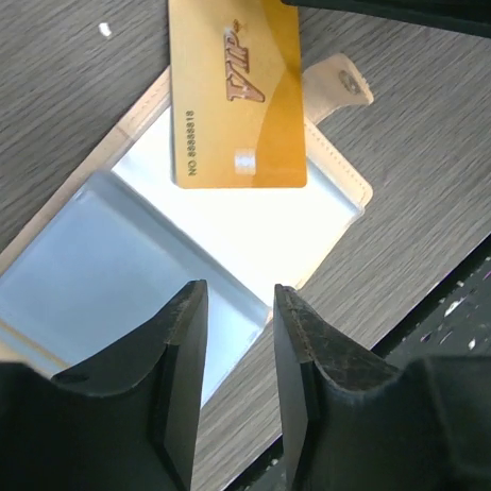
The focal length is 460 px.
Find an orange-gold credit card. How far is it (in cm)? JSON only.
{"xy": [238, 142], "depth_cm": 18.2}
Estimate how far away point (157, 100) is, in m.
0.17
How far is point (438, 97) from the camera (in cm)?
22.9
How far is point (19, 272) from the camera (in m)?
0.16
